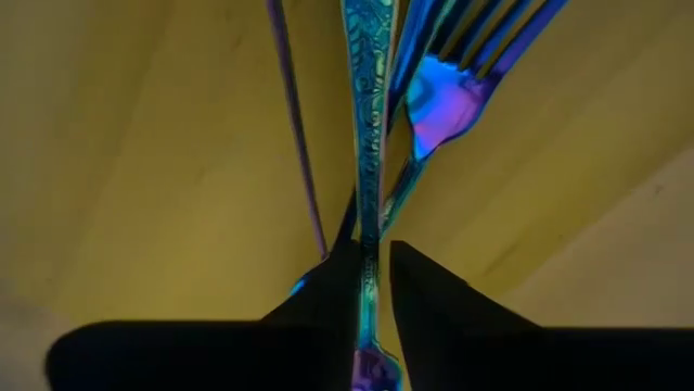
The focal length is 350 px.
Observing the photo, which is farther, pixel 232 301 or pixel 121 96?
pixel 232 301

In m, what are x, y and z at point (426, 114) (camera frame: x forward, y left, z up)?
(0.098, -0.021, 0.023)

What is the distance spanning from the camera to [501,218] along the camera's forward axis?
12.3 cm

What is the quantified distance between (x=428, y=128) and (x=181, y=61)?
0.238 ft

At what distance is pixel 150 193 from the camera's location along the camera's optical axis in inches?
4.66

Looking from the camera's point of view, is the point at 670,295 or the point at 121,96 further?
the point at 670,295

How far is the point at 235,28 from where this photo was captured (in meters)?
0.095

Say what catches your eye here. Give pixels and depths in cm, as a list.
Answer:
- iridescent blue-rainbow utensil (367, 130): 9.2 cm
- iridescent fork (439, 103): 9.7 cm
- thin violet utensil (298, 141): 11.0 cm

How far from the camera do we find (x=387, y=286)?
13.6cm

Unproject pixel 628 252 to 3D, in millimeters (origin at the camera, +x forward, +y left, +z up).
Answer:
(129, -104, -20)

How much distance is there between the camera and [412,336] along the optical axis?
0.272 feet

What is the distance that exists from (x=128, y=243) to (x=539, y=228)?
0.149 meters

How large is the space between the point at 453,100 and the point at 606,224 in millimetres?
78

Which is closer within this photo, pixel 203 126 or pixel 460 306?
pixel 460 306

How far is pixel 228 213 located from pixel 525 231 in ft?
0.346

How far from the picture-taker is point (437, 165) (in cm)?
11.3

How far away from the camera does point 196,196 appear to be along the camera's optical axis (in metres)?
0.119

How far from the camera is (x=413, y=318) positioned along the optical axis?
0.082 metres
